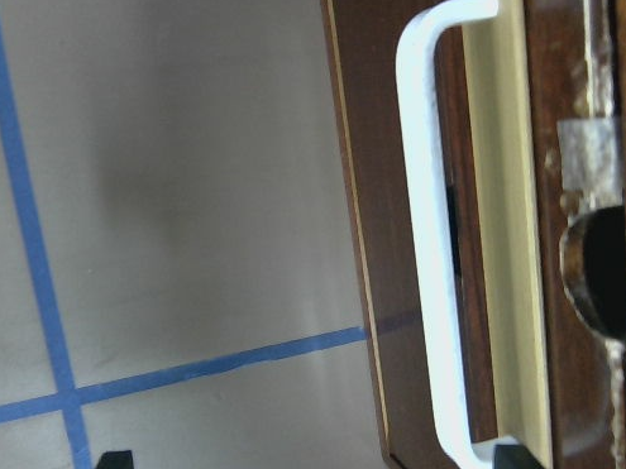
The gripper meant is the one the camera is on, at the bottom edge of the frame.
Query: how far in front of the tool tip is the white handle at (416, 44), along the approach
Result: 0.037 meters from the fingertips.
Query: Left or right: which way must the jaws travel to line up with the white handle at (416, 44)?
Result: That's right.
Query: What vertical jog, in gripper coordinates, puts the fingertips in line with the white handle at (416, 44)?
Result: The gripper should go 0.118 meters up.
